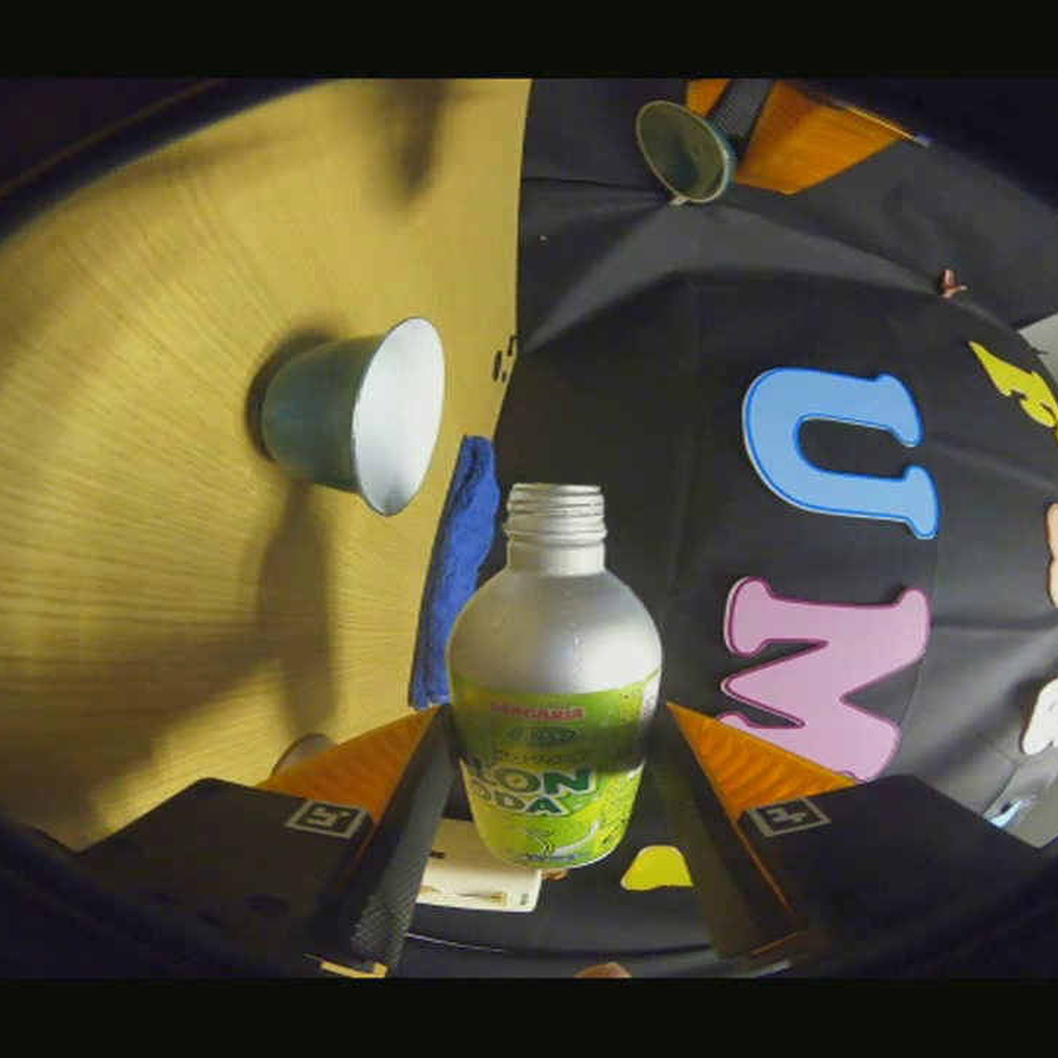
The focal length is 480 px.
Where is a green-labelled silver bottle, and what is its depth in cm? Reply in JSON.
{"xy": [554, 691], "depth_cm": 11.3}
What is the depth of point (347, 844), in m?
0.067
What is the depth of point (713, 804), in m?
0.089
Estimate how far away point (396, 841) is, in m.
0.077
